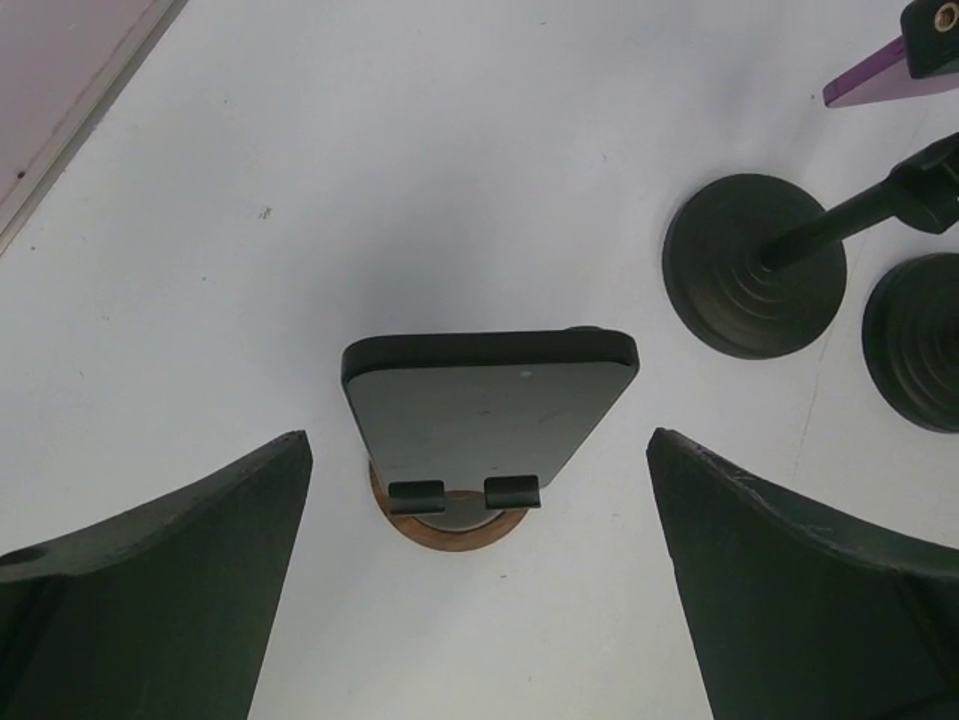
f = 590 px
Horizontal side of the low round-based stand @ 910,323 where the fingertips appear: left
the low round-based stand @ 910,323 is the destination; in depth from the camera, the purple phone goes farther
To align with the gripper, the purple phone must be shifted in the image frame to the left.
